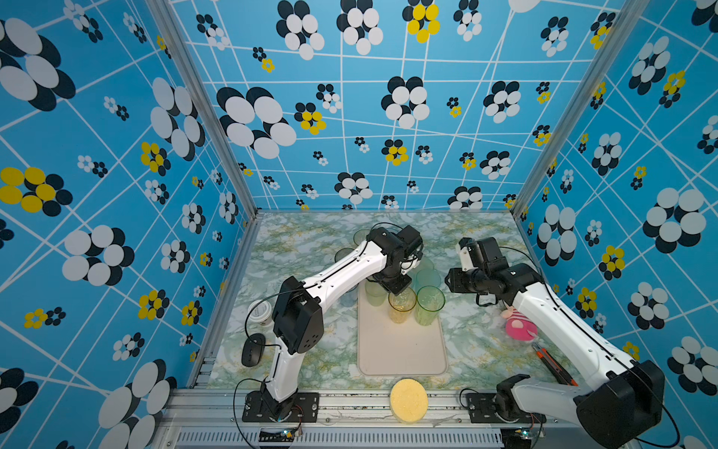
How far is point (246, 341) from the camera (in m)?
0.854
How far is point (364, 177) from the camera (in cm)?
114.4
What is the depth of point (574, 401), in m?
0.469
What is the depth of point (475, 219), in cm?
120.3
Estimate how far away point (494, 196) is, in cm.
121.1
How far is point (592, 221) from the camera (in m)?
0.855
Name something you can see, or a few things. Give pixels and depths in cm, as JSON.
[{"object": "tall green-teal glass", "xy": [430, 277], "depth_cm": 88.3}, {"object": "green glass left column", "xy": [428, 297], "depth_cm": 84.5}, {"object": "yellow round sponge", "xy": [409, 403], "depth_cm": 73.2}, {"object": "pale pink rectangular tray", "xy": [389, 347], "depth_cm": 84.4}, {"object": "pink plush doll", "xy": [518, 326], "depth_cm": 83.0}]
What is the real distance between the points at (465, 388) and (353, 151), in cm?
86.3
